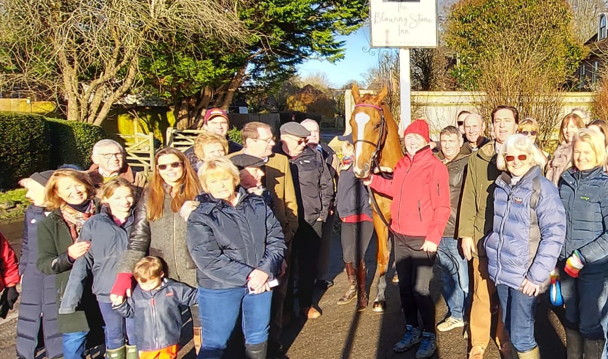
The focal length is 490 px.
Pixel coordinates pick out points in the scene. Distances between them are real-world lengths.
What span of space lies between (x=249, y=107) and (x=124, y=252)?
111 feet

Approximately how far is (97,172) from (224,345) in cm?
217

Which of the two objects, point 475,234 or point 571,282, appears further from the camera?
point 475,234

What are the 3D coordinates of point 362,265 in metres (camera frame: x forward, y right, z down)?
(5.28, 0.65, 0.95)

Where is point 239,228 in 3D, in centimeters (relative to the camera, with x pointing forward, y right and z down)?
(326, -41, 33)

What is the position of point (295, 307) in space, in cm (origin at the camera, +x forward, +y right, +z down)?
(557, -9, 148)

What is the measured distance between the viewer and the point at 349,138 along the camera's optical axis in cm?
562

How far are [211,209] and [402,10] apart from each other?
8.41m

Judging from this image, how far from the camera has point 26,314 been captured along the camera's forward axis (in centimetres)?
404

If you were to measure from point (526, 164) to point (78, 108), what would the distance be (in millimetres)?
18414

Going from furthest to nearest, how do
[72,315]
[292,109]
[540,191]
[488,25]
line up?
[292,109], [488,25], [72,315], [540,191]

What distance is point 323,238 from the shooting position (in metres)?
5.56

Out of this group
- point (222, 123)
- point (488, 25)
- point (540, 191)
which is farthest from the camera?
point (488, 25)

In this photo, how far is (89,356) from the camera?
435cm

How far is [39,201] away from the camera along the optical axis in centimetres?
394

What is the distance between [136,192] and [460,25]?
14.1 metres

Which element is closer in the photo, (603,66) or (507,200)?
(507,200)

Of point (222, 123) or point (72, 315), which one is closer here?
point (72, 315)

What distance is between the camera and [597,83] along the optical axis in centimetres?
1493

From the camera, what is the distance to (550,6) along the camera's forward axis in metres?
14.6

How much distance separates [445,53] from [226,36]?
765 cm

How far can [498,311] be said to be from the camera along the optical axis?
4.14 metres

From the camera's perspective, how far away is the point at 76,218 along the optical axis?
3.94 meters
